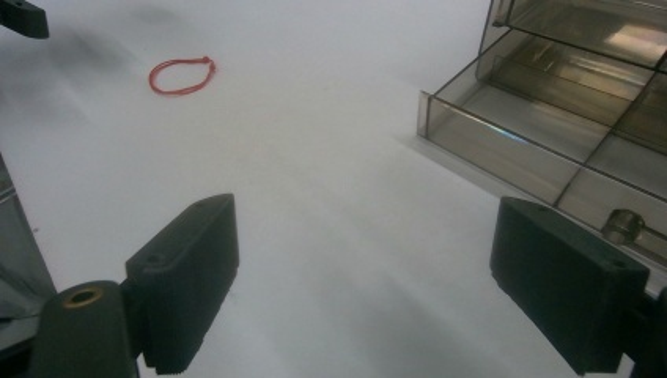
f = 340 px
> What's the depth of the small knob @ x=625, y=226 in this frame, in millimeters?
143 mm
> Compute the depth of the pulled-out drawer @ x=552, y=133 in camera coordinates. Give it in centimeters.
19.1 cm
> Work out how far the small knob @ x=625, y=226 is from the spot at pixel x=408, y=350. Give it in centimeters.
10.6 cm
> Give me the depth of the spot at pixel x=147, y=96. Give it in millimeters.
255 mm
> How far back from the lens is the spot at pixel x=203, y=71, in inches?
10.6 in
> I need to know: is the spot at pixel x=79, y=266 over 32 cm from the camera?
nope
